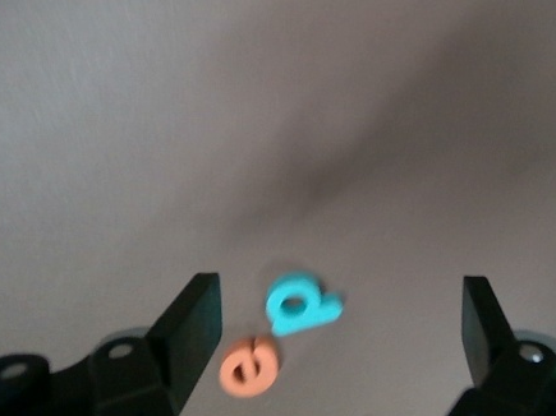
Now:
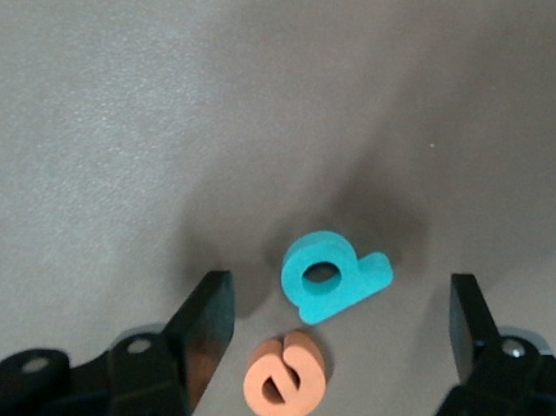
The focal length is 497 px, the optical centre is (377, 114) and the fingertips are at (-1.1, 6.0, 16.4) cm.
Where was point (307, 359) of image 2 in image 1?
[268, 357]
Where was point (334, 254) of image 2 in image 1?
[306, 294]
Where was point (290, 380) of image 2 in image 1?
[253, 369]
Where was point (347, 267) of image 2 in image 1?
[311, 303]
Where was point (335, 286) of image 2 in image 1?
[301, 314]
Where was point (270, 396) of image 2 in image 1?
[237, 377]
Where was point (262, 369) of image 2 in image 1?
[236, 358]
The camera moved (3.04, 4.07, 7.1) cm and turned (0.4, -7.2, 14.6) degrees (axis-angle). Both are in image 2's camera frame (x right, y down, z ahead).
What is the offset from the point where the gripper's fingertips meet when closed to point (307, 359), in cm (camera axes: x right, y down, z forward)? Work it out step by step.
Match in image 1: (268, 357)
Lens distortion: small
Without the rotation = (268, 357) rotated by (-0.4, 7.2, -14.6) degrees = (395, 370)
Shift in x = 395 - 307 = 88 px
Pixels from centre = 395 - 377 = 18 px
Depth = (focal length · move right - pixels from centre · move ahead) / shift = (497 · 3.04 - 18 · 7.1) / 88 = (1510.88 - 127.8) / 88 = 1383.08 / 88 = 15.7 cm
Right of the camera = (x - centre x) · depth / focal length = (307 - 377) · 15.7 / 497 = -2.2 cm
Down from the camera = (y - centre y) · depth / focal length = (359 - 114) · 15.7 / 497 = 7.7 cm
Offset = (right, down, depth) - fingertips = (-2.2, 7.7, 15.7) - (-1.1, 6.0, 16.4) = (-1.1, 1.7, -0.7) cm
Between the fingers? maybe
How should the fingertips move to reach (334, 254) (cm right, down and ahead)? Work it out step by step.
Match in image 1: (306, 294)
Lens distortion: small
Without the rotation = (306, 294) rotated by (-0.4, 7.2, -14.6) degrees = (416, 301)
Shift in x = 416 - 334 = 82 px
Pixels from centre = 416 - 377 = 39 px
Depth = (focal length · move right - pixels from centre · move ahead) / shift = (497 · 3.04 - 39 · 7.1) / 82 = (1510.88 - 276.9) / 82 = 1233.98 / 82 = 15.0 cm
Right of the camera = (x - centre x) · depth / focal length = (334 - 377) · 15.0 / 497 = -1.3 cm
Down from the camera = (y - centre y) · depth / focal length = (254 - 114) · 15.0 / 497 = 4.2 cm
Offset = (right, down, depth) - fingertips = (-1.3, 4.2, 15.0) - (-1.1, 6.0, 16.4) = (-0.2, -1.8, -1.4) cm
Between the fingers? no
